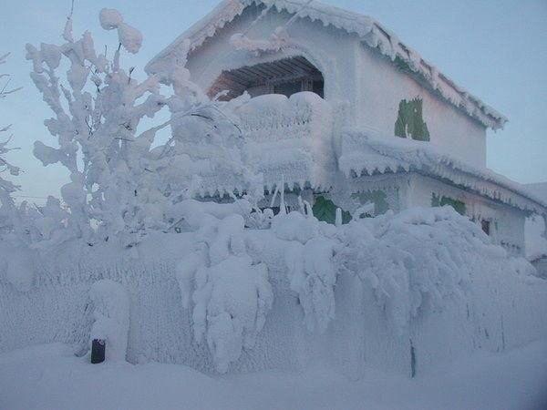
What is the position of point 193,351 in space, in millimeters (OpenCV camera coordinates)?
(-798, 1464, 5242)

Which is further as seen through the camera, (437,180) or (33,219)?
(437,180)

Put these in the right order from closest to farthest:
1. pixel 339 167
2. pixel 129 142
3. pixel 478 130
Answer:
1. pixel 129 142
2. pixel 339 167
3. pixel 478 130

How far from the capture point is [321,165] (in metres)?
10.8

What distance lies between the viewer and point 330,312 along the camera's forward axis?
4621 mm

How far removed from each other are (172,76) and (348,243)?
344cm

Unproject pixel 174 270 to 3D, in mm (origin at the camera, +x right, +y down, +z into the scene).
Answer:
(-1031, 679, 5461)

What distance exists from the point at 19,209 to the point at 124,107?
1960 millimetres

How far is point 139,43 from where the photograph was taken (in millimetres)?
6430

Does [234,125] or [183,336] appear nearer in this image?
[183,336]

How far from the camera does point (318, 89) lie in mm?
14898

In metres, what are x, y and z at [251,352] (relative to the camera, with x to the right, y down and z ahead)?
(-0.21, 1.40, 4.98)

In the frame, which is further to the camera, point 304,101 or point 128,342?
point 304,101

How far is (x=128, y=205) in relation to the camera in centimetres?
600

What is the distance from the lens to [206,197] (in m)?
12.3

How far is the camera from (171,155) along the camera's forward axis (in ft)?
22.2

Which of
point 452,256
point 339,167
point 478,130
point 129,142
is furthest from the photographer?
point 478,130

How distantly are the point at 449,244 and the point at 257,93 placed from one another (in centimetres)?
1071

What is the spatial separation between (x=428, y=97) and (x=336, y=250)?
1113 centimetres

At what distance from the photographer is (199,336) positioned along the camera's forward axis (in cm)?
477

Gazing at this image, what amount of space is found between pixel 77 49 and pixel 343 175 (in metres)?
6.29

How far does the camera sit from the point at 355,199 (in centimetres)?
1092

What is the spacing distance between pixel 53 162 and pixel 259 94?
9293 mm
